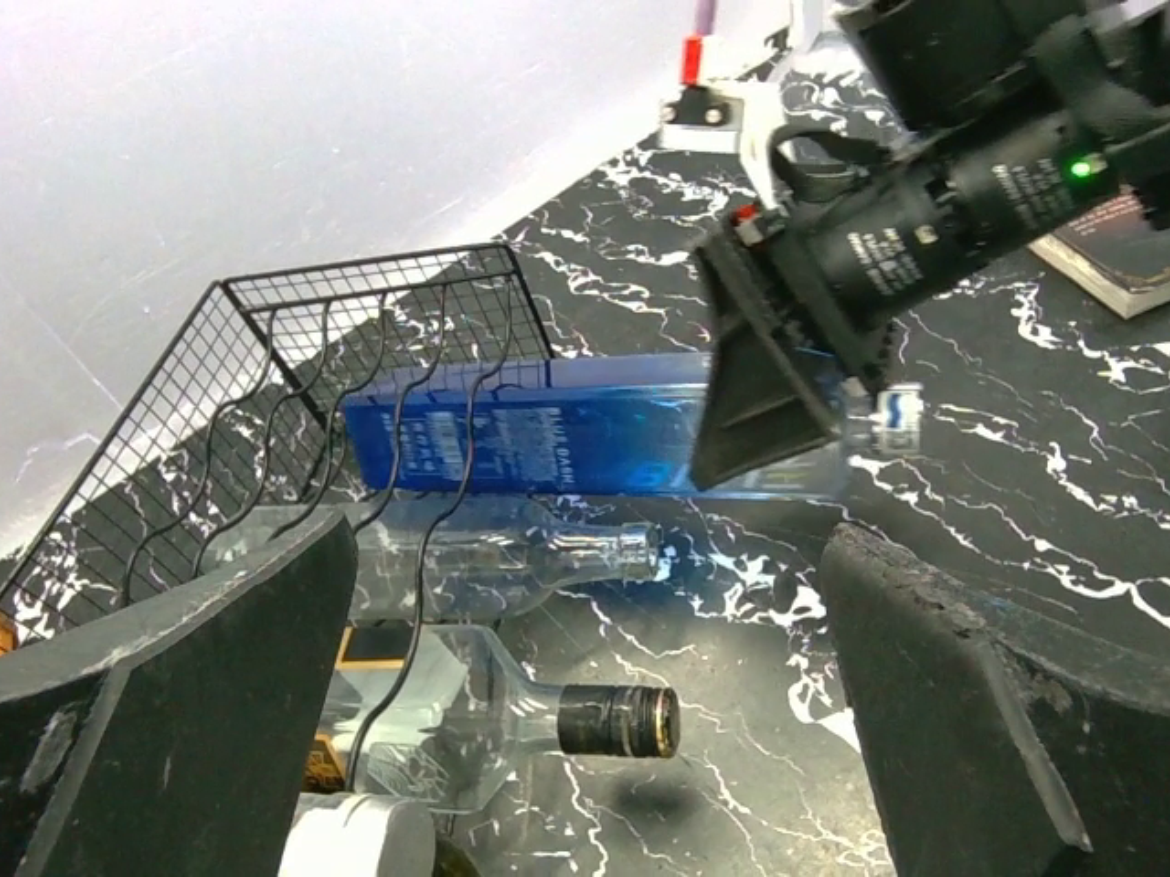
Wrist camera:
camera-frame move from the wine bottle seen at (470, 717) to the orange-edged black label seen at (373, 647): 4.8 cm left, 2.5 cm up and 2.0 cm forward
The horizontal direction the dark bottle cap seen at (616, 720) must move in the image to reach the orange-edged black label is left.
